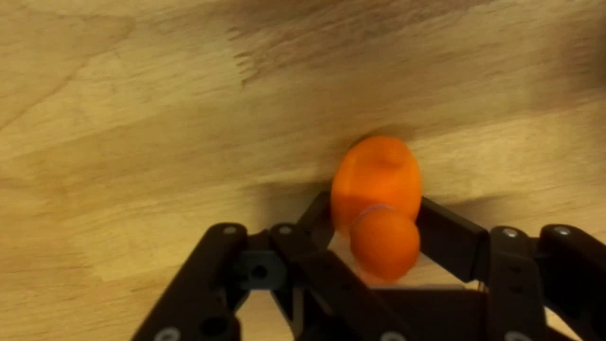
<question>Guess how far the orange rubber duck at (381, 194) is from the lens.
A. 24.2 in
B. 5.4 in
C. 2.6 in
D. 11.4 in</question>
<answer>B. 5.4 in</answer>
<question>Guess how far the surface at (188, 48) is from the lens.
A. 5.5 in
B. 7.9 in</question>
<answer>A. 5.5 in</answer>
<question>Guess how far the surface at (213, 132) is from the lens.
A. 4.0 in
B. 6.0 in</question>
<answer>B. 6.0 in</answer>
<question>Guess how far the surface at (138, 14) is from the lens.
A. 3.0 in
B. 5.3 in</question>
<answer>B. 5.3 in</answer>
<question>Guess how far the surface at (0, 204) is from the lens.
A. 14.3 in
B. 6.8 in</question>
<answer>B. 6.8 in</answer>
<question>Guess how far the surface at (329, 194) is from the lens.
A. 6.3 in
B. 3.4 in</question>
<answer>A. 6.3 in</answer>
